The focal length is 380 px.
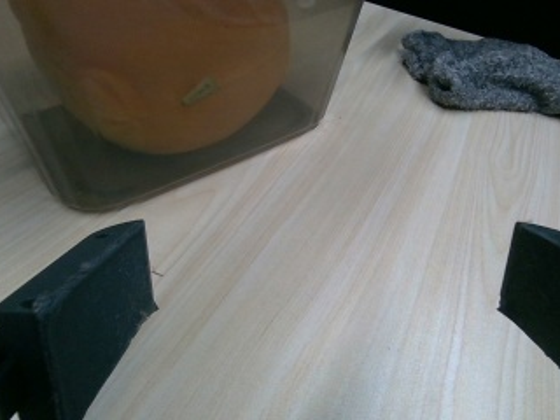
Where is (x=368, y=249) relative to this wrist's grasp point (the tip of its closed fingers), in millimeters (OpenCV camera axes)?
(36, 16, 99)

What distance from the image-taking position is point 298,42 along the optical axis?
21.1cm

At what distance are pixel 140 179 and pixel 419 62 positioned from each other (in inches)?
12.26

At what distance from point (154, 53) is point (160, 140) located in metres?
0.048

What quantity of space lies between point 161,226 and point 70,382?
14.9 centimetres

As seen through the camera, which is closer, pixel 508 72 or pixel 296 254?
pixel 296 254

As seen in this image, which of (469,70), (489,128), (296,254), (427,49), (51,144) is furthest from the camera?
(427,49)

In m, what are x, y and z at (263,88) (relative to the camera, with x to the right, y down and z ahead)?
(-0.009, -0.070, 0.217)

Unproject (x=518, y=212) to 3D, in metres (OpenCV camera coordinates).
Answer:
(0.160, 0.002, 0.248)

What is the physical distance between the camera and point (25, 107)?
0.154 m

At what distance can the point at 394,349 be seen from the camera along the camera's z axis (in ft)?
0.559

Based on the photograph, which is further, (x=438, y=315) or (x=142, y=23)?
(x=438, y=315)

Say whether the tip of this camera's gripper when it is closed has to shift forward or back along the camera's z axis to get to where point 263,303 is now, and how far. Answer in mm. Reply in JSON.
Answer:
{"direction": "forward", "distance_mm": 68}

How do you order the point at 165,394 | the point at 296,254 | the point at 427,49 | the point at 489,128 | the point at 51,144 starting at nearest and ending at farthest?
the point at 165,394 < the point at 51,144 < the point at 296,254 < the point at 489,128 < the point at 427,49

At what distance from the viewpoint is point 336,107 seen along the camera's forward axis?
0.318 metres

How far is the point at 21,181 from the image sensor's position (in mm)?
218

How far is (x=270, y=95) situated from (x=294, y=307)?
0.123 meters

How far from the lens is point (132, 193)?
0.688 feet

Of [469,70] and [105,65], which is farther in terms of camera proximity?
[469,70]

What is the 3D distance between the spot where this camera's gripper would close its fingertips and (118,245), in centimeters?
5.8

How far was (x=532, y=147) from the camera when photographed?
31.1cm

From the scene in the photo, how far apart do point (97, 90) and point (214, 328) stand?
0.113 meters

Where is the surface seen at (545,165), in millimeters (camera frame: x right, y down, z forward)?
(212, -36, 294)

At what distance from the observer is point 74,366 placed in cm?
6.3

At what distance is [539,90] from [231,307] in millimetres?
353

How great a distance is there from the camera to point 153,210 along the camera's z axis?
21.3 centimetres

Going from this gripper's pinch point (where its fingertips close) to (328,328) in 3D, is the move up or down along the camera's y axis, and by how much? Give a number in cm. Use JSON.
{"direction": "down", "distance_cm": 4.8}
